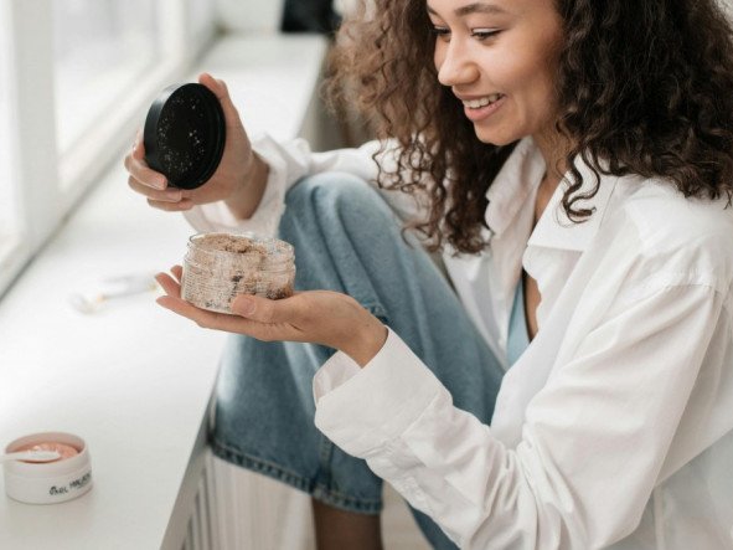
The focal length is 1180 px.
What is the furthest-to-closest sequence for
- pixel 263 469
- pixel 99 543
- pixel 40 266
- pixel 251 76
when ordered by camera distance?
pixel 251 76 → pixel 40 266 → pixel 263 469 → pixel 99 543

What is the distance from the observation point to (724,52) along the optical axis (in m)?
1.15

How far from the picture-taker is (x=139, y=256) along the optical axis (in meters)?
1.71

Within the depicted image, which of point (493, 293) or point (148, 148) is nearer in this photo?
point (148, 148)

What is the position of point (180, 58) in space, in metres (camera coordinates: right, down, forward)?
(-0.45, -0.52, 2.82)

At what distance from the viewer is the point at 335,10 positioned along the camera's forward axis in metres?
3.34

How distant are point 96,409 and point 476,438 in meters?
0.41

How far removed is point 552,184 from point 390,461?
46 cm

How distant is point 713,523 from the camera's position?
116 cm

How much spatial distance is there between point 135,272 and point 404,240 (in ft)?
1.45

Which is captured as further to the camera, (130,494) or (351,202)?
(351,202)

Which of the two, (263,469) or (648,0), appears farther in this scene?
(263,469)

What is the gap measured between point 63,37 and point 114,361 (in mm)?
843

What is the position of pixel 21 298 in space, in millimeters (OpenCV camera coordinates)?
(-454, 31, 1535)

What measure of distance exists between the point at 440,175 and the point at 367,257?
0.15 metres

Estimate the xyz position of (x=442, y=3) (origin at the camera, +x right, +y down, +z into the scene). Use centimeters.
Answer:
(7, -26, 113)

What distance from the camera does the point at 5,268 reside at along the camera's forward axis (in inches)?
61.1

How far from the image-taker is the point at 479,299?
1.50 metres

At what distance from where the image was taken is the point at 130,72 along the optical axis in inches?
100

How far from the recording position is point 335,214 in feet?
4.36

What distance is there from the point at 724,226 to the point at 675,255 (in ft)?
0.20

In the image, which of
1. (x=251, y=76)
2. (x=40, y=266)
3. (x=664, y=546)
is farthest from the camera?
(x=251, y=76)

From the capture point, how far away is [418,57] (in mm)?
1370
